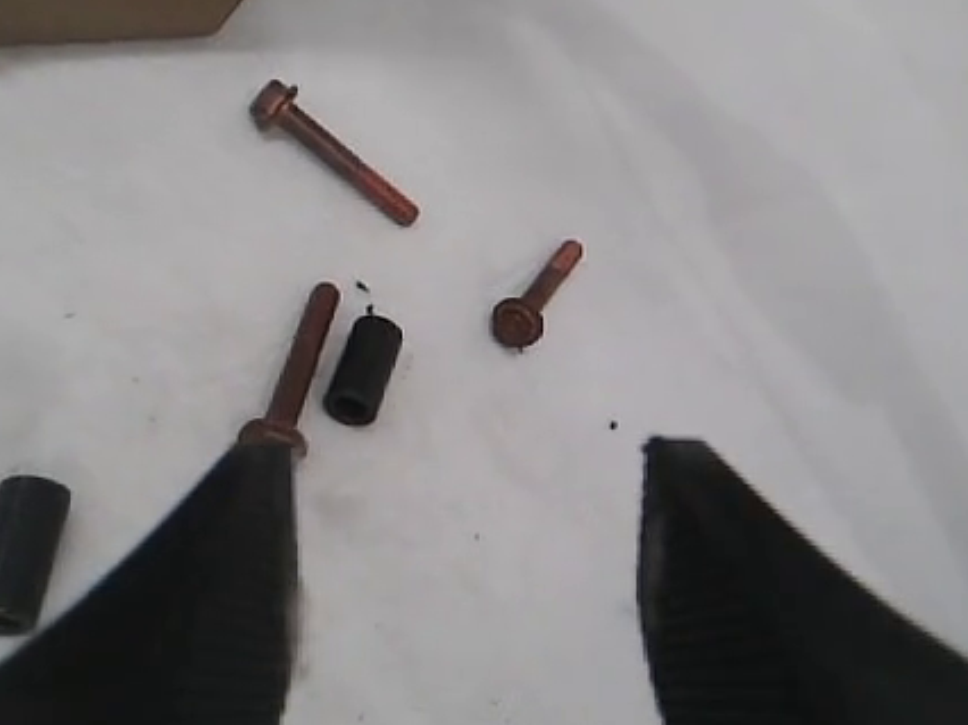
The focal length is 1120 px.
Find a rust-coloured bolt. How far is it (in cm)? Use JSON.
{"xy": [273, 107], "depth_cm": 39.4}
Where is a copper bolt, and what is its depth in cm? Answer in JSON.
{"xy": [278, 426], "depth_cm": 32.8}
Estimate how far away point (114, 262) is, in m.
0.337
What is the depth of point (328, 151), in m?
0.405
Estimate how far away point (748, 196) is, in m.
0.588
